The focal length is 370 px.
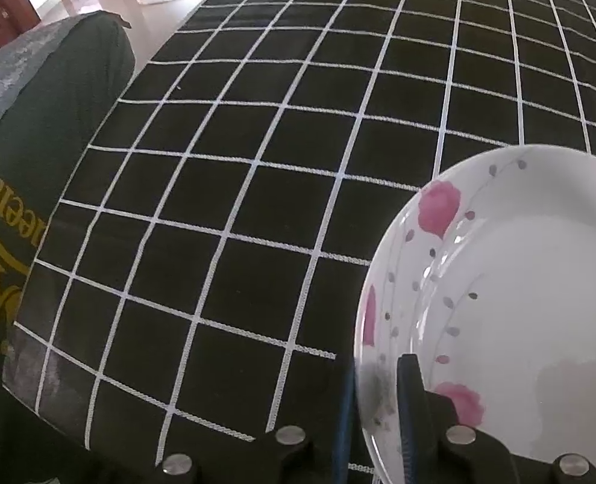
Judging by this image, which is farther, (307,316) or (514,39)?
(514,39)

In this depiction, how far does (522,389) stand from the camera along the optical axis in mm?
124

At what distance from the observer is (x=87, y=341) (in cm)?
18.3

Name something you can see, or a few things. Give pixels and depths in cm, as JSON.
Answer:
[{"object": "bench", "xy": [310, 105], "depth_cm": 22.5}, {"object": "plate", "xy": [545, 309], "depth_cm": 13.3}]

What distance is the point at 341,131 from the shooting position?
211 millimetres

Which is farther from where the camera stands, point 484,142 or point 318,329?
point 484,142

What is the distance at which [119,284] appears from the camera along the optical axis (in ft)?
0.64

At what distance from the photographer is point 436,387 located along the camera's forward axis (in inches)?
5.02

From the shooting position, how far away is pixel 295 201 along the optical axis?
19.5 centimetres

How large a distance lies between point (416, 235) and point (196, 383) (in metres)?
0.12

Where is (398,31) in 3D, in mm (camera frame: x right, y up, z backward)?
(70, 169, -251)

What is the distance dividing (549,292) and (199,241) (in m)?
0.18

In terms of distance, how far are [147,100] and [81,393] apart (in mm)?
211

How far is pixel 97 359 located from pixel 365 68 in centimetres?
24.7

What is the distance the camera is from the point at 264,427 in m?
0.15

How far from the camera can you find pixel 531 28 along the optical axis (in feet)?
0.79

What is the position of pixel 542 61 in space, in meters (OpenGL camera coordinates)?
(0.184, 0.151, -0.220)
